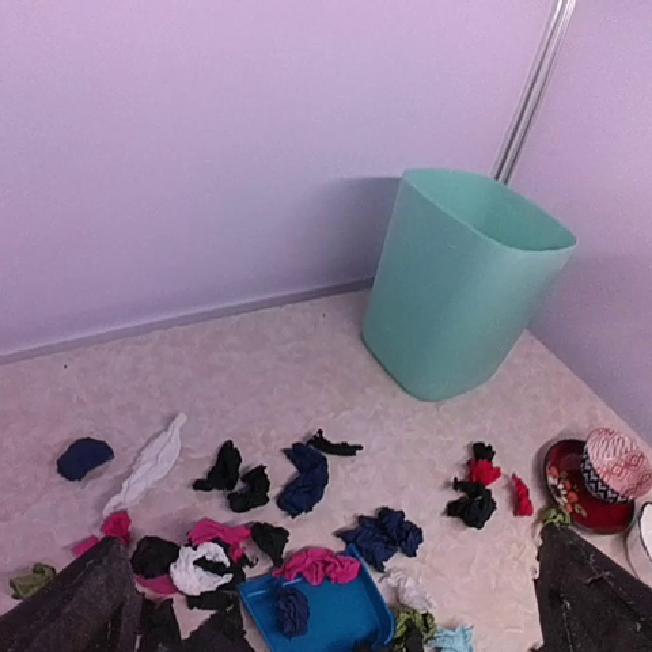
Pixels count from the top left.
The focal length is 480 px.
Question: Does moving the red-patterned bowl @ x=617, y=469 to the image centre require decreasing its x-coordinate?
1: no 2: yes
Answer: 2

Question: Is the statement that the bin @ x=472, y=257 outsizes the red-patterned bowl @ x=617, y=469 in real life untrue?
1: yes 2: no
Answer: 2

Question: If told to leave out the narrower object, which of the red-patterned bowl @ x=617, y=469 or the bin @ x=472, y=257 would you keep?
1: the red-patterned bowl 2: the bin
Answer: 2

